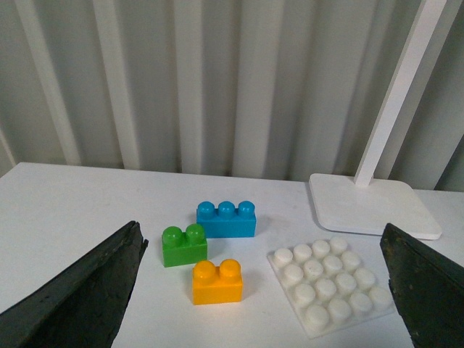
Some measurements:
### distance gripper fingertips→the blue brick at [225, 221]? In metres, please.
0.372m

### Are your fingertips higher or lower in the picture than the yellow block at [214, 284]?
Higher

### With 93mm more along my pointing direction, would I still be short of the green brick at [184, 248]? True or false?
True

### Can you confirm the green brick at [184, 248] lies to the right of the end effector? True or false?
False

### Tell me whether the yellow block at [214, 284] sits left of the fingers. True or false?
True

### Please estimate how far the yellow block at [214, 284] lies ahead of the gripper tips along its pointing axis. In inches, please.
6.8in

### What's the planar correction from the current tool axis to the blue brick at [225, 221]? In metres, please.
Left: 0.020m, then down: 0.228m

